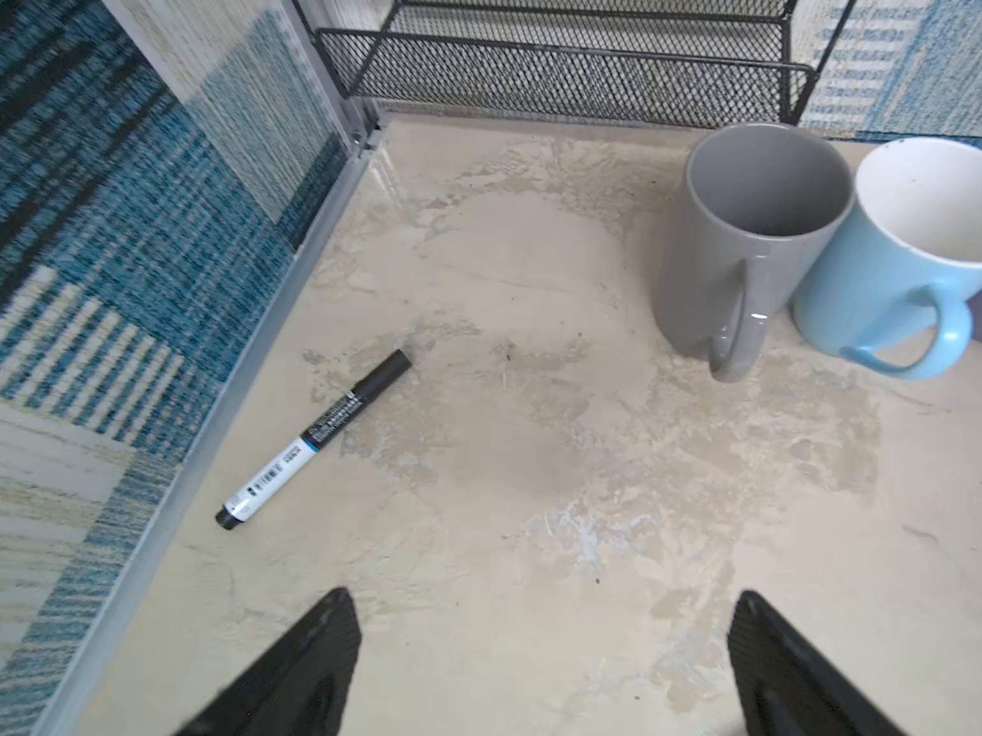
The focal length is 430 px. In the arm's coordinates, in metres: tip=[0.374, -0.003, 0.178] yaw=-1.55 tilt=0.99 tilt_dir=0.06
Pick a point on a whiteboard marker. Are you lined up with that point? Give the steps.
Whiteboard marker: at (280, 469)
Spot straight below the gripper: (564, 629)
Error right in the picture ≈ -0.175 m
Error up in the picture ≈ 0.084 m
Picture right, in the arm's axes = (cos(yaw), sin(yaw)) = (cos(-1.55), sin(-1.55)) = (0.021, -1.000)
Picture up, in the arm's axes = (-sin(yaw), cos(yaw)) = (1.000, 0.021)
Move = error right × picture right + error up × picture up = -0.175 × (0.021, -1.000) + 0.084 × (1.000, 0.021) = (0.080, 0.177) m
Target = tip + move = (0.374, -0.003) + (0.080, 0.177) = (0.454, 0.174) m
Distance to move = √(0.080² + 0.177²) = 0.194 m
Lined up (within 0.02 m)? 0.194 ≥ 0.02, so no
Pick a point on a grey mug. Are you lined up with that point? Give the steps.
Grey mug: at (766, 193)
Spot straight below the gripper: (564, 629)
Error right in the picture ≈ 0.129 m
Error up in the picture ≈ 0.209 m
Picture right, in the arm's axes = (cos(yaw), sin(yaw)) = (cos(-1.55), sin(-1.55)) = (0.021, -1.000)
Picture up, in the arm's axes = (-sin(yaw), cos(yaw)) = (1.000, 0.021)
Move = error right × picture right + error up × picture up = 0.129 × (0.021, -1.000) + 0.209 × (1.000, 0.021) = (0.212, -0.125) m
Target = tip + move = (0.374, -0.003) + (0.212, -0.125) = (0.586, -0.128) m
Distance to move = √(0.212² + (-0.125)²) = 0.246 m
Lined up (within 0.02 m)? 0.246 ≥ 0.02, so no
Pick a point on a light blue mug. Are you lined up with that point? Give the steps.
Light blue mug: at (945, 219)
Spot straight below the gripper: (564, 629)
Error right in the picture ≈ 0.226 m
Error up in the picture ≈ 0.186 m
Picture right, in the arm's axes = (cos(yaw), sin(yaw)) = (cos(-1.55), sin(-1.55)) = (0.021, -1.000)
Picture up, in the arm's axes = (-sin(yaw), cos(yaw)) = (1.000, 0.021)
Move = error right × picture right + error up × picture up = 0.226 × (0.021, -1.000) + 0.186 × (1.000, 0.021) = (0.191, -0.222) m
Target = tip + move = (0.374, -0.003) + (0.191, -0.222) = (0.565, -0.225) m
Distance to move = √(0.191² + (-0.222)²) = 0.293 m
Lined up (within 0.02 m)? 0.293 ≥ 0.02, so no
